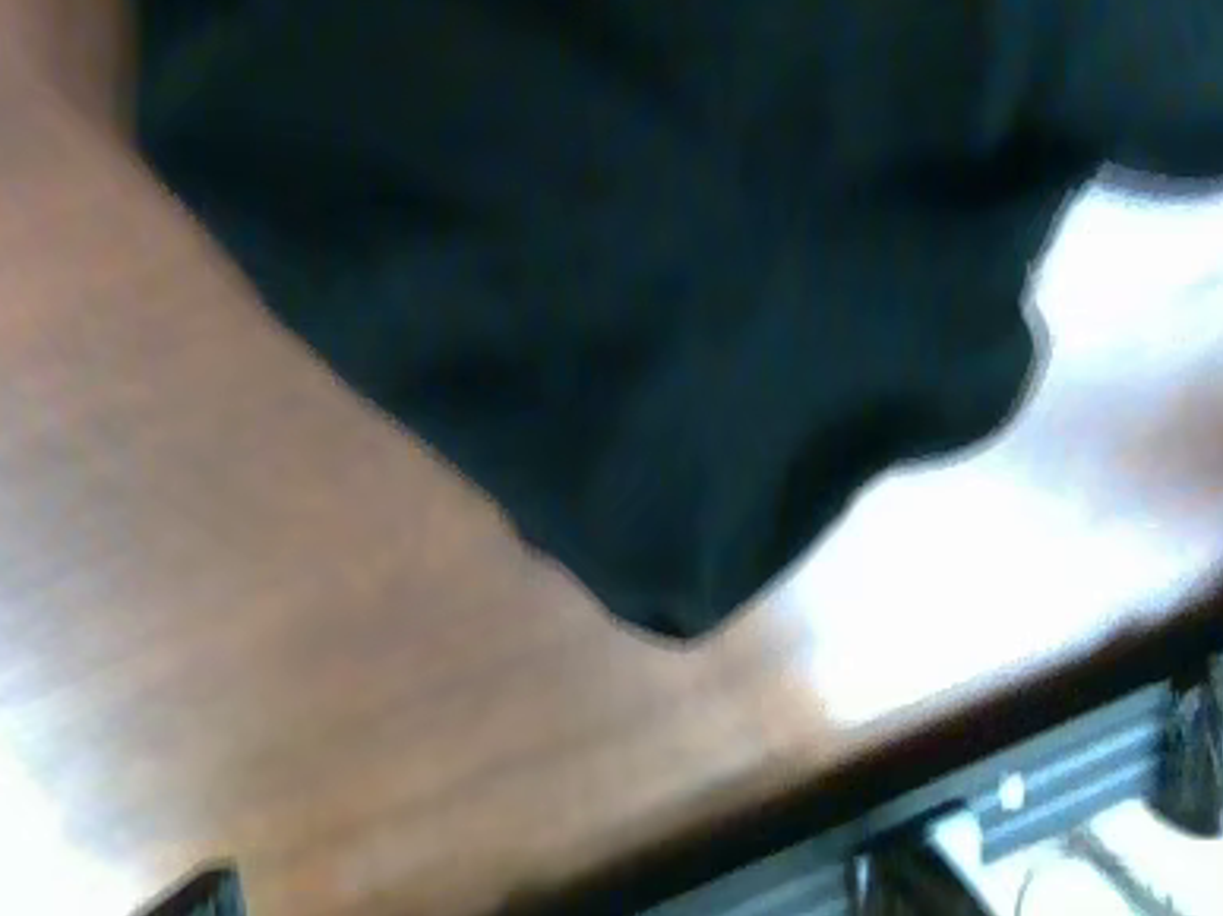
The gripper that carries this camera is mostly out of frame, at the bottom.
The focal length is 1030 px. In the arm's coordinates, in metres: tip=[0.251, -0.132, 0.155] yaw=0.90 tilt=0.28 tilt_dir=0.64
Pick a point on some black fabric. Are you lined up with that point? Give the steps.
Black fabric: at (633, 216)
Spot straight below the gripper: (371, 353)
Error right in the picture ≈ 0.061 m
Error up in the picture ≈ 0.026 m
Picture right, in the arm's axes = (cos(yaw), sin(yaw)) = (cos(0.90), sin(0.90)) = (0.622, 0.783)
Picture up, in the arm's axes = (-sin(yaw), cos(yaw)) = (-0.783, 0.622)
Move = error right * picture right + error up * picture up = 0.061 * (0.622, 0.783) + 0.026 * (-0.783, 0.622) = (0.018, 0.064) m
Goal = tip + move = (0.251, -0.132) + (0.018, 0.064) = (0.269, -0.068) m
Distance to move = sqrt(0.018^2 + 0.064^2) = 0.066 m
Lined up (within 0.02 m)? 0.066 >= 0.02, so no
